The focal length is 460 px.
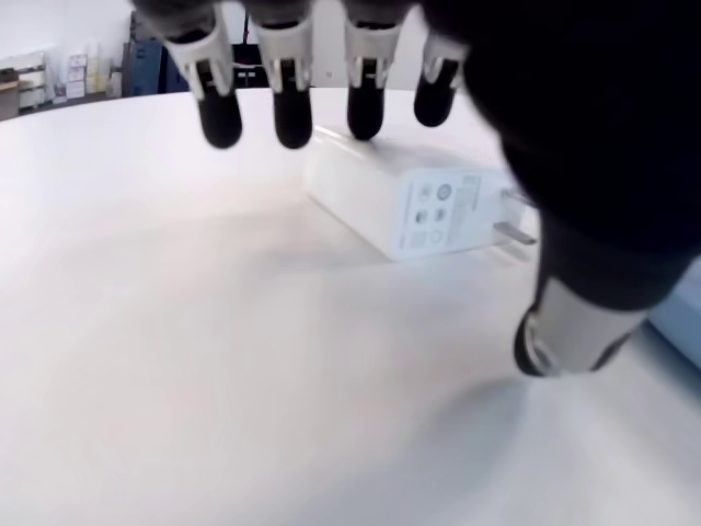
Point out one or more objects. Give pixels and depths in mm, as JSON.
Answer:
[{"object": "white charger", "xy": [417, 203], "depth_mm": 128}]

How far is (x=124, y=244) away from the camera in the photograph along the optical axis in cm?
12.8

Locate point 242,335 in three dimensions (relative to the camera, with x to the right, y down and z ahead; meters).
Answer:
(-0.023, 0.015, 0.097)

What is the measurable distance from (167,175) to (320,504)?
0.167 metres

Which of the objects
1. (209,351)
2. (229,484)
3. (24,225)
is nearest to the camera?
(229,484)

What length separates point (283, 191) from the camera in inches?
7.12

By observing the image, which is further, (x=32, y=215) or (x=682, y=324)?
(x=32, y=215)

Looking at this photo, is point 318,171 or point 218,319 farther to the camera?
point 318,171

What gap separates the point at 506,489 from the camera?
6.5cm

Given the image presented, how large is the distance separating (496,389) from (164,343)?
0.071 m

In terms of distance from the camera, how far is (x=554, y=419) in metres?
0.081

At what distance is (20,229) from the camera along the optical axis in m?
0.130

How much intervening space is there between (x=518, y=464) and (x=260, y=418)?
0.047 meters

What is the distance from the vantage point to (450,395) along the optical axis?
8.7cm

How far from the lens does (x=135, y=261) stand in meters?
0.121

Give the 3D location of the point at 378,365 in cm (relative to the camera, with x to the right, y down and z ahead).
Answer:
(0.6, 2.1, 9.3)

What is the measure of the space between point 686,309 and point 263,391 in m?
0.108

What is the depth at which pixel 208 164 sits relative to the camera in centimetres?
20.9
